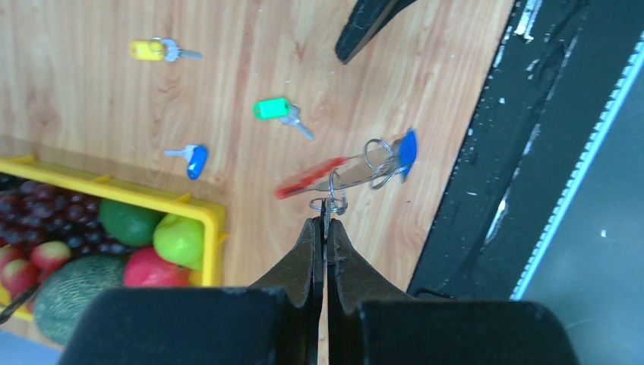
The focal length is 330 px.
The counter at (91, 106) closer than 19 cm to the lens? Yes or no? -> No
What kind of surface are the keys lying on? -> They are lying on a light brown surface with a wood grain look.
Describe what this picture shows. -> A dark gripper reaches over a wood-look surface with several small keys with coloured tags, next to a yellow-rimmed container of fruit.
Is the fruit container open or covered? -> It is open at the top.
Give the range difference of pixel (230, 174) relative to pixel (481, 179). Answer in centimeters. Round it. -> Relative to pixel (481, 179), pixel (230, 174) is further back by 6 cm.
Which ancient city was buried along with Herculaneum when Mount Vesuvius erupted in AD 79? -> Pompeii was buried in that eruption.
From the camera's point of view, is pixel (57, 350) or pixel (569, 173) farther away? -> Of pixel (569, 173) and pixel (57, 350), the one with the larger depth is pixel (57, 350).
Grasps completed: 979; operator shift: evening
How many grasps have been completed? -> 979 grasps
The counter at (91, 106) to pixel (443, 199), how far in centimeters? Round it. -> The counter at (91, 106) and pixel (443, 199) are 48 cm apart.
